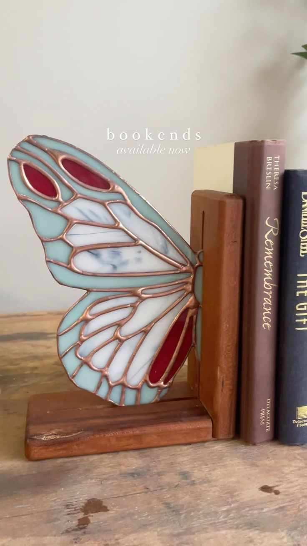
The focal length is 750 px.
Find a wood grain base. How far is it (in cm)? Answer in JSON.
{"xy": [111, 424], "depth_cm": 53.0}
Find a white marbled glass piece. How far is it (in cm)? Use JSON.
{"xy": [119, 260], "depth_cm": 53.0}
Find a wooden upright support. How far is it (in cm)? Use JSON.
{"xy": [218, 303], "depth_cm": 52.5}
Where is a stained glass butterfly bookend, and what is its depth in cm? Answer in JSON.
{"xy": [132, 308], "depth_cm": 53.8}
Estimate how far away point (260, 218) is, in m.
0.510
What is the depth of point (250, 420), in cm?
53.1
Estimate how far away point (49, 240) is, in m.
0.508
